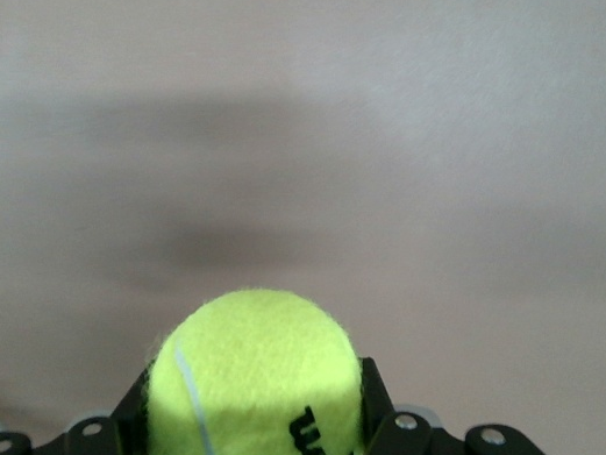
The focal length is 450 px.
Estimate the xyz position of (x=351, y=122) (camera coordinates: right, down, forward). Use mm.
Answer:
(34, -73, 313)

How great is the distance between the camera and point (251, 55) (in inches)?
11.98

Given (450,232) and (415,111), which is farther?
(450,232)

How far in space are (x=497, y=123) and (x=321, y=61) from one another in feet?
0.420

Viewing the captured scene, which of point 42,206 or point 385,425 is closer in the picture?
point 385,425

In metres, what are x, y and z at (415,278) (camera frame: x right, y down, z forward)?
(0.084, 0.038, 0.341)

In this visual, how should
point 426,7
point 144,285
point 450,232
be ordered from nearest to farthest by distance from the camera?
1. point 426,7
2. point 450,232
3. point 144,285

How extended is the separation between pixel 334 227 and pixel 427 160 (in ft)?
0.268

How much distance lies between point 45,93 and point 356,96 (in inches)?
8.82

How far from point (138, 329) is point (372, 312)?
187 mm

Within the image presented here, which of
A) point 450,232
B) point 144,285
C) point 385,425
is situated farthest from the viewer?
point 144,285

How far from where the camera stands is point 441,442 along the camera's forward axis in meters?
0.112

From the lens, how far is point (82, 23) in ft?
0.996

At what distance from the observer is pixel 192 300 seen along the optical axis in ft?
1.160

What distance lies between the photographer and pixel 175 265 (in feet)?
1.137

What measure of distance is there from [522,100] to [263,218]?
0.647 feet

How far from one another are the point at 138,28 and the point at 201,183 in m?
0.115

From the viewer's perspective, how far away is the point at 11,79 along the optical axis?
315 mm

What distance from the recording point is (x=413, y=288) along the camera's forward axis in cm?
34.2

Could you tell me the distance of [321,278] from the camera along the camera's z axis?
34.4 centimetres

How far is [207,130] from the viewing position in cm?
31.9

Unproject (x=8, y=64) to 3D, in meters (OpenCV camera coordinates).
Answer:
(-0.212, -0.118, 0.313)

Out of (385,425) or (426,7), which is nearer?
(385,425)
